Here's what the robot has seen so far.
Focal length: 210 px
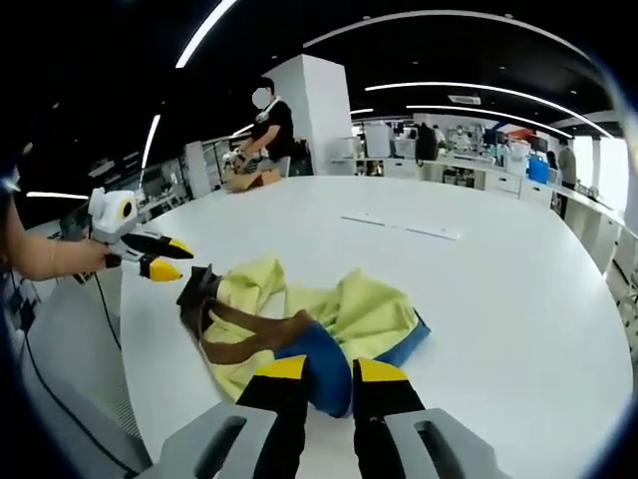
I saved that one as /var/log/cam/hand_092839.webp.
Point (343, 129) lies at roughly two hundred ninety-three centimetres from the camera.
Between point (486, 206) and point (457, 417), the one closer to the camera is point (457, 417).
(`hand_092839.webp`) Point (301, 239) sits forty-five centimetres from the camera.
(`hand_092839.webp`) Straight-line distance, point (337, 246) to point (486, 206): fifty-five centimetres.
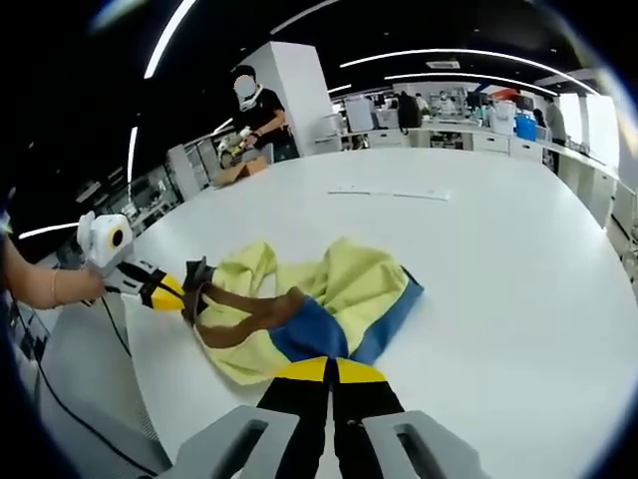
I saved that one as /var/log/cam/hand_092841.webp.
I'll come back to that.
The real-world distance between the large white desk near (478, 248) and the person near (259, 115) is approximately one hundred sixty-seven centimetres.
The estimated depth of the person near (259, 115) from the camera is one hundred twenty-eight centimetres.
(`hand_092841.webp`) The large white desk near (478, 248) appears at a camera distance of twenty-three centimetres.
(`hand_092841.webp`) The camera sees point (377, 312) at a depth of sixteen centimetres.
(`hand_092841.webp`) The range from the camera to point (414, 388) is thirteen centimetres.
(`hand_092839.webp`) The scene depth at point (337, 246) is forty centimetres.
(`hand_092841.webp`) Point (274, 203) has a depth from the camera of fifty-seven centimetres.
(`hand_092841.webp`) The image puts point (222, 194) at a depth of ninety-eight centimetres.
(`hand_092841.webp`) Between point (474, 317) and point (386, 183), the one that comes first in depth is point (474, 317).
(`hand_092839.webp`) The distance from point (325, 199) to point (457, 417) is seventy-one centimetres.
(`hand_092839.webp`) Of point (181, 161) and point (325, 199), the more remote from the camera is point (181, 161).
